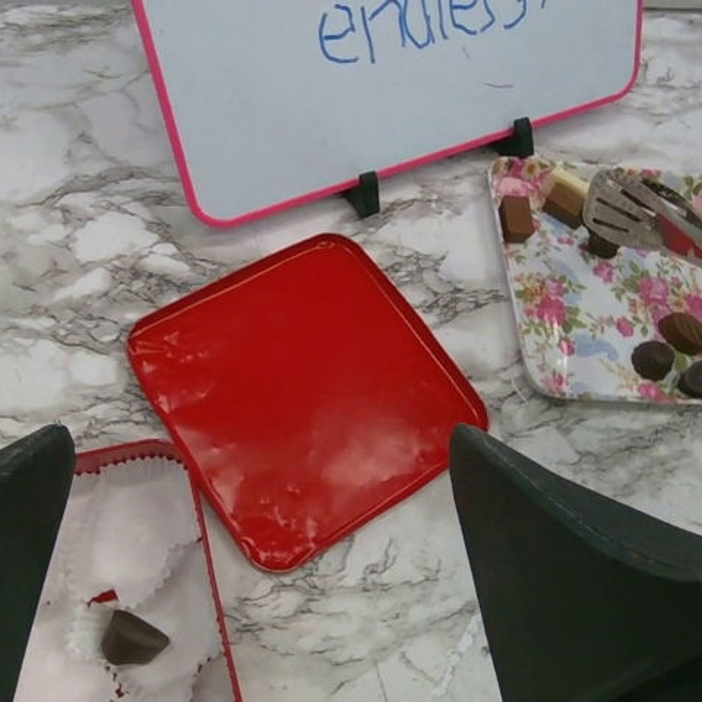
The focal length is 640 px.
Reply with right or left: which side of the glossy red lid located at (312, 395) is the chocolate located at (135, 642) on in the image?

Left

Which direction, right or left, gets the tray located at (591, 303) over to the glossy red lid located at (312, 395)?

Left

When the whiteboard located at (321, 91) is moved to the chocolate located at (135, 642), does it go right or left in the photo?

Left

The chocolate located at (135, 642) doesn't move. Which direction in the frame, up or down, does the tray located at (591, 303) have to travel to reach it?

Down

